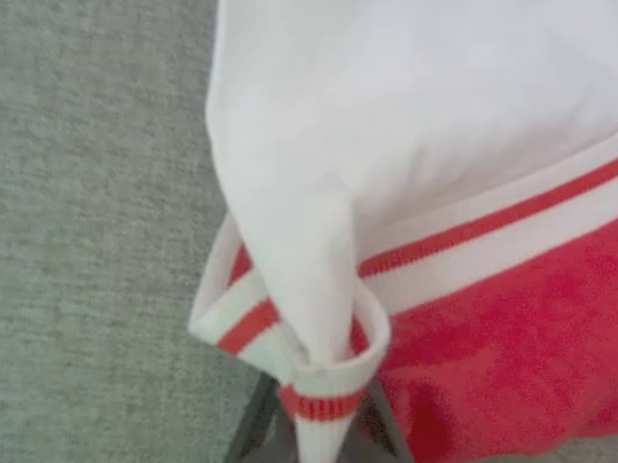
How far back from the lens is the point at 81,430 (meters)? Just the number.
0.091

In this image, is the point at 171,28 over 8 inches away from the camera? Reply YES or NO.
NO

